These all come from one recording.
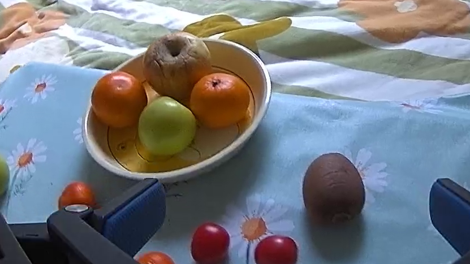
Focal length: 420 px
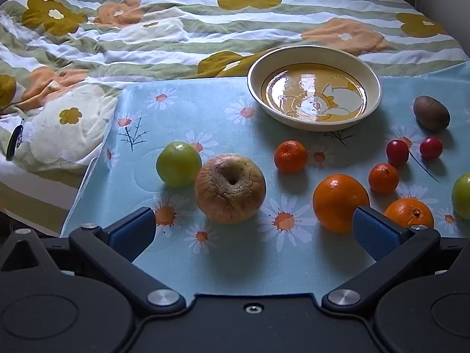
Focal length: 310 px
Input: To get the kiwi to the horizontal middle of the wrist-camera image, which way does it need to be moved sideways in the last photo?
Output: Left.
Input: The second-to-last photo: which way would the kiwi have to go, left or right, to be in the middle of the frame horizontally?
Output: Left.
